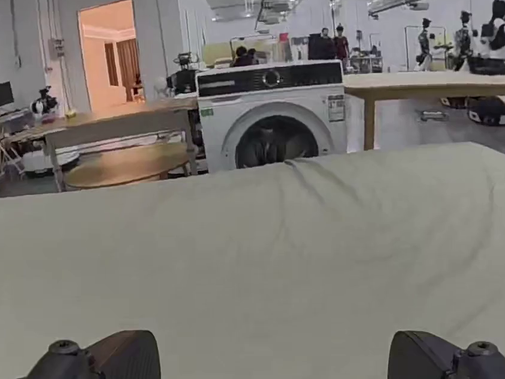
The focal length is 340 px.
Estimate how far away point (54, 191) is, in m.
2.81
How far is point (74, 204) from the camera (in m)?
0.83
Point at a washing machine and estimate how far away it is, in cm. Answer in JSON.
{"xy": [263, 114], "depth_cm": 131.4}
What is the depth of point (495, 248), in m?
0.45
